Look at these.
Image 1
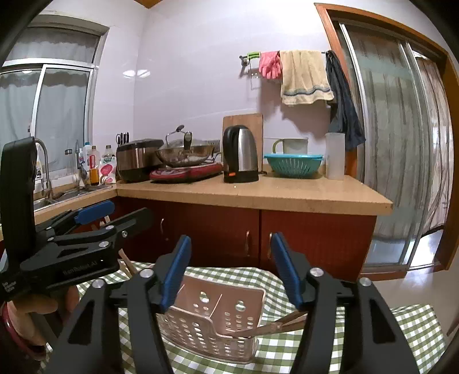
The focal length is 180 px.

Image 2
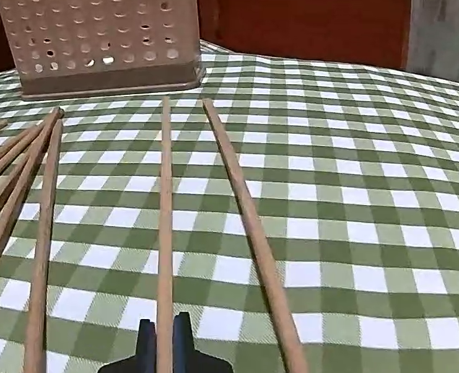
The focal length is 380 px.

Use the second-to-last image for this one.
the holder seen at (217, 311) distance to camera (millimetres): 234
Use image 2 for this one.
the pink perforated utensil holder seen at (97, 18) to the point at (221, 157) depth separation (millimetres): 62
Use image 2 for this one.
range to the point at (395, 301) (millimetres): 136
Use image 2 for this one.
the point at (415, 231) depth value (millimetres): 170
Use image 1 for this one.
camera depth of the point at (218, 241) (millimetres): 603
